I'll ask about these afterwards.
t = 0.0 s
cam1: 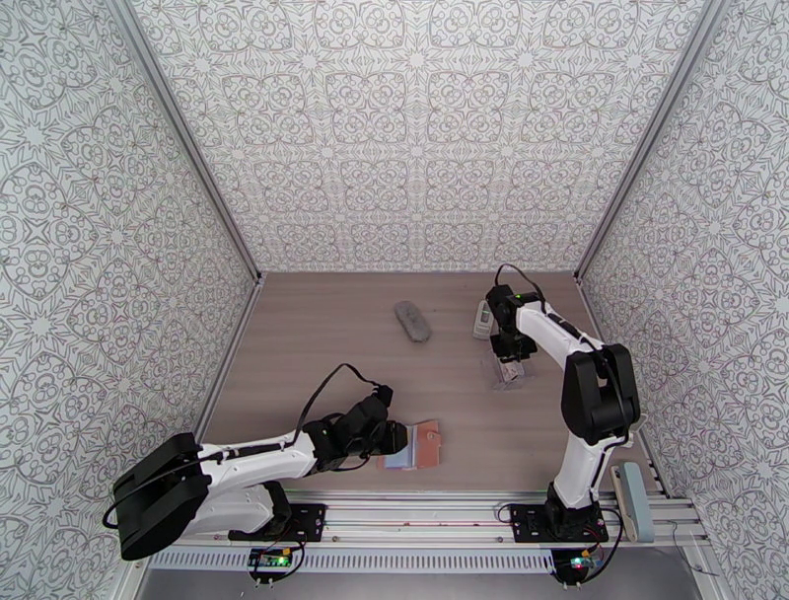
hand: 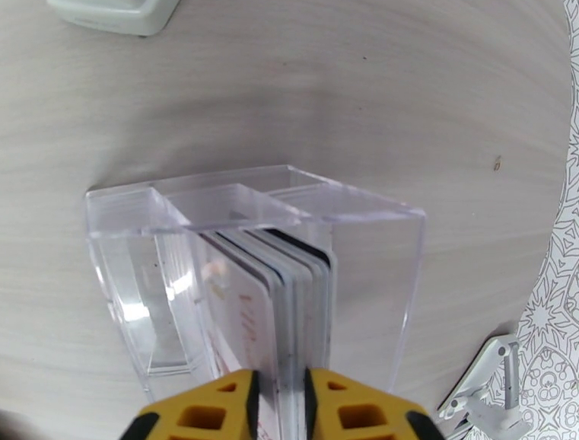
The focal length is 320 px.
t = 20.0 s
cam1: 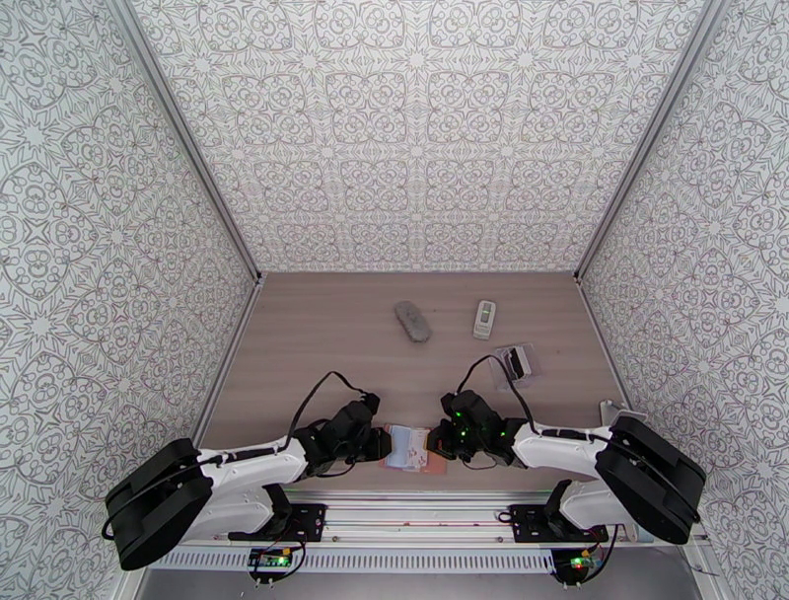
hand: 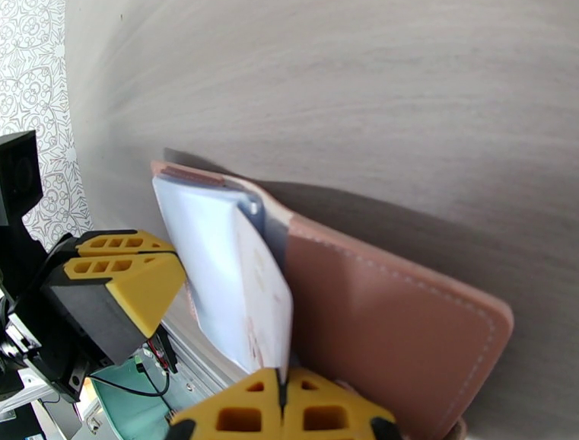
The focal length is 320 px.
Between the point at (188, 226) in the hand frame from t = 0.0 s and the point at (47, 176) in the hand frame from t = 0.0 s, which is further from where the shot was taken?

the point at (47, 176) in the hand frame from t = 0.0 s

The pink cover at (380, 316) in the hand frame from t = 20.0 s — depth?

6.7 cm

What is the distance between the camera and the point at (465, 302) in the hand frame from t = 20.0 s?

5.2 cm

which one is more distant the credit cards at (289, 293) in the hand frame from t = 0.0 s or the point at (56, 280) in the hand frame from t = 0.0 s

the point at (56, 280) in the hand frame from t = 0.0 s

